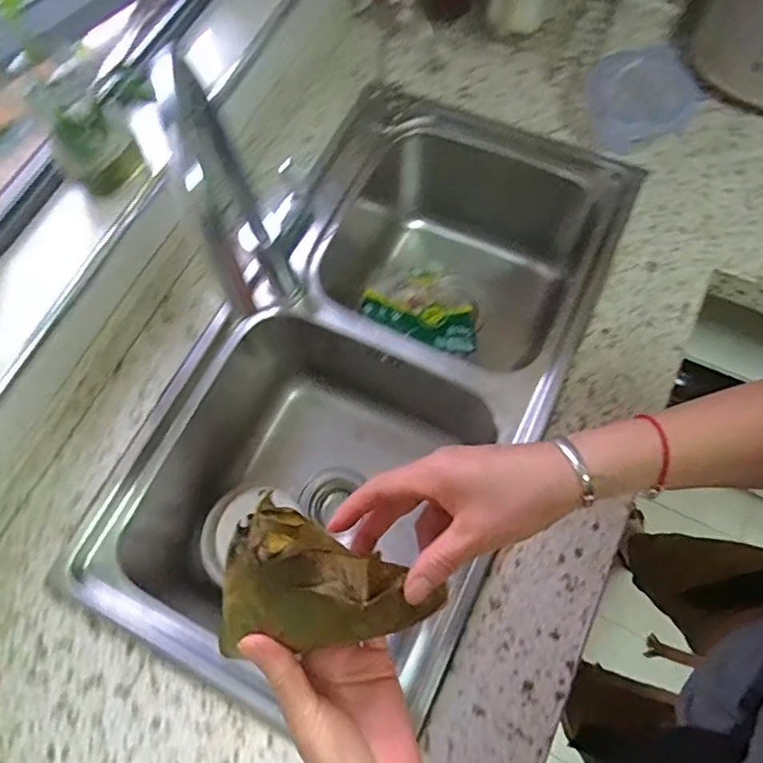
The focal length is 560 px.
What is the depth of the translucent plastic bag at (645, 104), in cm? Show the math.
Opposite edges: (594, 131), (702, 91)
Actual size ~ 14.9 cm
Size in pixels = sqrt((702 - 594)**2 + (131 - 91)**2) = 115 px
Distance from the camera = focal length * actual size / size in pixels = 560 * 14.9 / 115 = 72.6 cm
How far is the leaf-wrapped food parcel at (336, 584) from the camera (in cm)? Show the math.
Opposite edges: (223, 586), (447, 587)
Actual size ~ 12.7 cm
Size in pixels = sqrt((447 - 223)**2 + (587 - 586)**2) = 224 px
Distance from the camera = focal length * actual size / size in pixels = 560 * 12.7 / 224 = 31.8 cm
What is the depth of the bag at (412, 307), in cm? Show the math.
Opposite edges: (361, 296), (476, 347)
Actual size ~ 19.6 cm
Size in pixels = sqrt((476 - 361)**2 + (347 - 296)**2) = 126 px
Distance from the camera = focal length * actual size / size in pixels = 560 * 19.6 / 126 = 87.1 cm
